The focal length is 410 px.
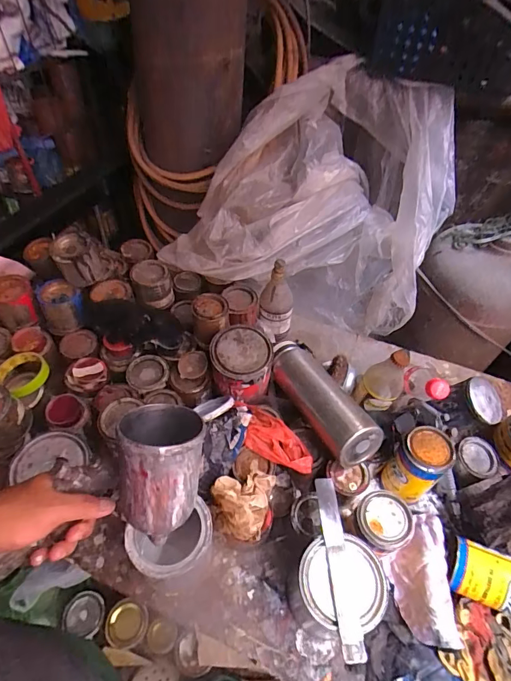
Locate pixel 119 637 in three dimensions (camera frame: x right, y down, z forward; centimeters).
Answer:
(-34.5, 75.1, 102.6)

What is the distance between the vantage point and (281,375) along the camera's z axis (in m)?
0.72

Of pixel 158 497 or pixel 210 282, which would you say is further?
pixel 210 282

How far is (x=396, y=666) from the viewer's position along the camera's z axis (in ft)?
1.74

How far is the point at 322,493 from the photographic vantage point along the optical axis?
54.5 cm

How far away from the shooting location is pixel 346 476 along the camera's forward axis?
24.29 inches

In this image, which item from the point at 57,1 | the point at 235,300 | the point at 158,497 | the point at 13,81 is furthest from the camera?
the point at 13,81

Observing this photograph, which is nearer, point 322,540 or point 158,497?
point 158,497

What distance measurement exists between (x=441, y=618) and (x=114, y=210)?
1363 mm

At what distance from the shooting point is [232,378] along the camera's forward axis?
67.0 centimetres

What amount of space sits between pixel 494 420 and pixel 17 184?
1.31 meters

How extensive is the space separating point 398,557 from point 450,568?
69mm

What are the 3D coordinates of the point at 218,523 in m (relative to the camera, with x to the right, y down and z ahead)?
(-0.051, 0.251, 0.557)

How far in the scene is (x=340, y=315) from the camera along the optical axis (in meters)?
0.94

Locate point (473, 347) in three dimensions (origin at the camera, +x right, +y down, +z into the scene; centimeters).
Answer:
(46.8, 1.6, 87.3)

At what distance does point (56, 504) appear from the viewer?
36.7cm

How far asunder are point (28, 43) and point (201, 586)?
1277 mm

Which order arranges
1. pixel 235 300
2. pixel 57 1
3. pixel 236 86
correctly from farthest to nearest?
pixel 57 1 → pixel 236 86 → pixel 235 300

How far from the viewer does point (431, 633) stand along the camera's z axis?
51.5cm

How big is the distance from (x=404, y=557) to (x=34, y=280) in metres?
0.85

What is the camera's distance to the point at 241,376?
0.66 m

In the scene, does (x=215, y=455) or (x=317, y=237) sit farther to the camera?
(x=317, y=237)

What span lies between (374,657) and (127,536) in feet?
1.19
